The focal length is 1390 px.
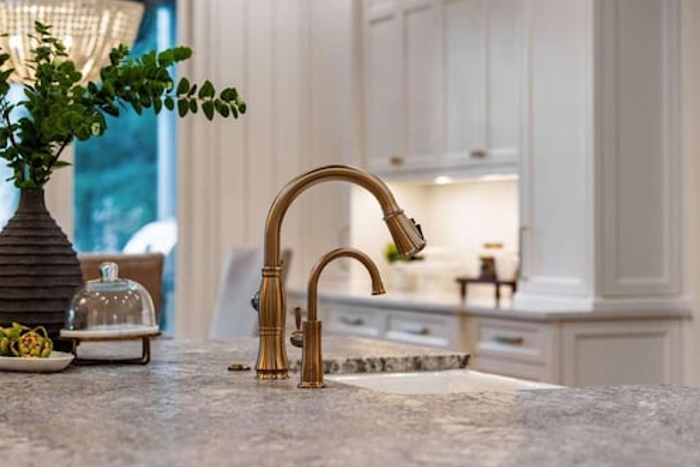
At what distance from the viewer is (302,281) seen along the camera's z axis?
7.06 metres

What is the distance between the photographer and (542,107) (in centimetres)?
514

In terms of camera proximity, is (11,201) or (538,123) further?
(11,201)

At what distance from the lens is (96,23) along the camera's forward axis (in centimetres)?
441

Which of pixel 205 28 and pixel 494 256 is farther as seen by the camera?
pixel 205 28

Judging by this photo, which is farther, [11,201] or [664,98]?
[11,201]

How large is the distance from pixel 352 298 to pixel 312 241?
883mm

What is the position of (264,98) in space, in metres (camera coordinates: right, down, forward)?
(-0.44, -0.69, 7.14)

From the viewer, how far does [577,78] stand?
495 centimetres

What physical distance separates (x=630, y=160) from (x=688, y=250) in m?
0.39

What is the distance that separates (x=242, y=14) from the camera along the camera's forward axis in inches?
280

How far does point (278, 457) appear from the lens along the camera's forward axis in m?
1.52

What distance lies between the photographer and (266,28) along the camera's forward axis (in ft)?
23.4

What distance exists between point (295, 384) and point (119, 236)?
4.73 metres

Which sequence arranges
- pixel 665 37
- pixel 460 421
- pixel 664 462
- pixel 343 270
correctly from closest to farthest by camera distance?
1. pixel 664 462
2. pixel 460 421
3. pixel 665 37
4. pixel 343 270

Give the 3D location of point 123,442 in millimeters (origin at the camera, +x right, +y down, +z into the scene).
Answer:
(-269, 248, 1647)

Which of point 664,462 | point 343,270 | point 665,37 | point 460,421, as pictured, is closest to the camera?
point 664,462

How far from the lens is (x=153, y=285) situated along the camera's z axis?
5.04m

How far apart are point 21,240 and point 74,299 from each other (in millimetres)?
232

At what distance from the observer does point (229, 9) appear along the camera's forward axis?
7.08 meters

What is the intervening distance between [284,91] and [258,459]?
576 cm

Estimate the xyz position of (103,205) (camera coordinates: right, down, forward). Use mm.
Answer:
(-1224, -140, 6923)

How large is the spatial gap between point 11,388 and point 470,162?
356 cm
